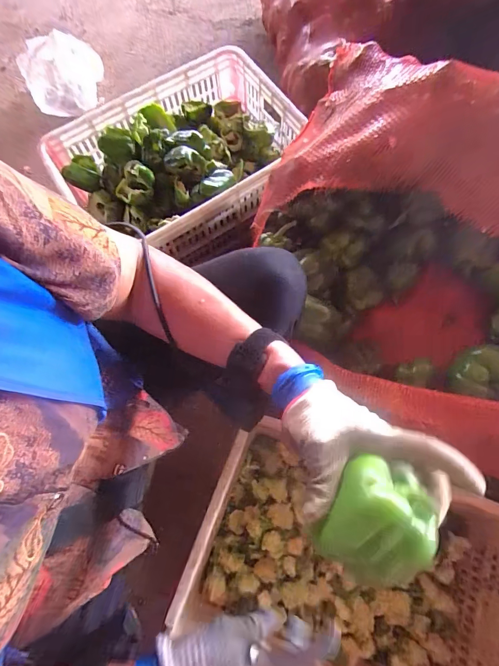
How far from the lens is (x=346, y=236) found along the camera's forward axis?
63.5 centimetres

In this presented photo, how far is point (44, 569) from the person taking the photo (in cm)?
30.8

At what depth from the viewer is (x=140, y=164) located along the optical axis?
0.72 m

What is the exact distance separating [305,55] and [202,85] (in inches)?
10.73

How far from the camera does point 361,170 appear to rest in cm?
52.0

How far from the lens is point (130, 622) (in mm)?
378

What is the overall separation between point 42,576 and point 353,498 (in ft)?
0.91

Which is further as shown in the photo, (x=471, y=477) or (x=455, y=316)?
(x=455, y=316)

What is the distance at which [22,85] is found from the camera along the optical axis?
124.5 centimetres

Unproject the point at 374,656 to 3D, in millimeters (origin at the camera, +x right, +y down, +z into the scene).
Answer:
(231, 597, 646)

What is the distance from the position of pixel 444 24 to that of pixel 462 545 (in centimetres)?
123.8

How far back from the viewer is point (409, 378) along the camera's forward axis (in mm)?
560

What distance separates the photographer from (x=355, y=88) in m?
0.58

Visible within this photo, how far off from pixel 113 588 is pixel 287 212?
0.64 m

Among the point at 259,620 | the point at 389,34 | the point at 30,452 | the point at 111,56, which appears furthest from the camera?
the point at 111,56

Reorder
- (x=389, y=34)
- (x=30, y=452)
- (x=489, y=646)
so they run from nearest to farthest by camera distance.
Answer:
(x=30, y=452), (x=489, y=646), (x=389, y=34)

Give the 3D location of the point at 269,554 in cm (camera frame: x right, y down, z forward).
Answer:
(3.6, 40.6, 64.0)

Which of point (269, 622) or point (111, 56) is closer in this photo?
point (269, 622)

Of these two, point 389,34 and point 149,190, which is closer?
point 149,190

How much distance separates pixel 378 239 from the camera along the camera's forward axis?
24.42 inches

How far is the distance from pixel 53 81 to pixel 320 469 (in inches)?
52.23

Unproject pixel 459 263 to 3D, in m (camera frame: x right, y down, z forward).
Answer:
(0.352, -0.116, 0.586)

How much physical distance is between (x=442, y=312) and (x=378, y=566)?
49.3cm
